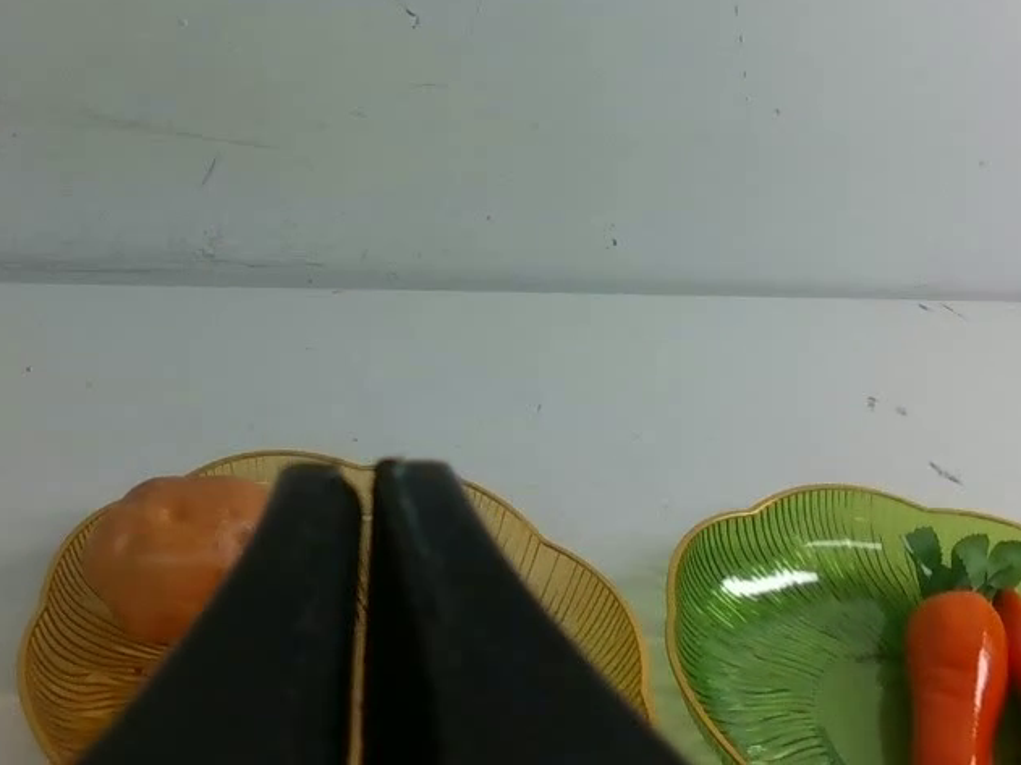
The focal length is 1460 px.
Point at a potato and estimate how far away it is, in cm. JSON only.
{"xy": [169, 557], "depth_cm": 57.8}
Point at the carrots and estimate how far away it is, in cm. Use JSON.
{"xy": [955, 668], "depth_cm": 61.5}
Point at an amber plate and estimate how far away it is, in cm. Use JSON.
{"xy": [576, 591], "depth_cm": 61.5}
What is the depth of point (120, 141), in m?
0.856
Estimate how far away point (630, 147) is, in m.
0.909
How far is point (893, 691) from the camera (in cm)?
64.6
